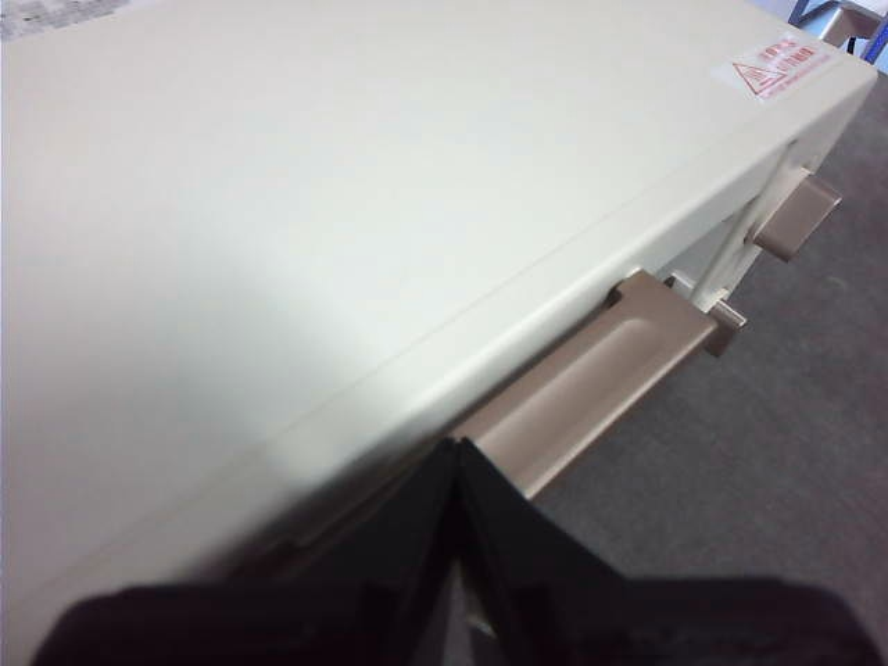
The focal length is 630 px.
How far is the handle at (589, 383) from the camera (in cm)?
15.6
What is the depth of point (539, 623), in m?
0.058
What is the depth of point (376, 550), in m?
0.087
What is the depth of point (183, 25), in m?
0.204
